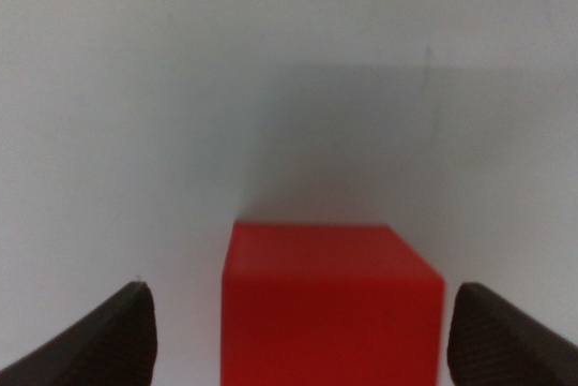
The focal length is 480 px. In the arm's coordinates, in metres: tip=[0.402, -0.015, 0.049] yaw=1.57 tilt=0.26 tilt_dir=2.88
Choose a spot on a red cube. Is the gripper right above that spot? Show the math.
Red cube: at (330, 300)
Where the gripper would land: (298, 326)
Error right in the picture ~ 0.005 m
Error up in the picture ~ 0.011 m
Picture right, in the arm's axes = (cos(yaw), sin(yaw)) = (cos(1.57), sin(1.57)) = (0.001, 1.000)
Picture up, in the arm's axes = (-sin(yaw), cos(yaw)) = (-1.000, 0.001)
Move = error right * picture right + error up * picture up = 0.005 * (0.001, 1.000) + 0.011 * (-1.000, 0.001) = (-0.011, 0.005) m
Target = tip + move = (0.402, -0.015) + (-0.011, 0.005) = (0.391, -0.010) m
Distance to move = sqrt((-0.011)**2 + 0.005**2) = 0.012 m
Lined up (within 0.02 m)? 0.012 < 0.02, so yes
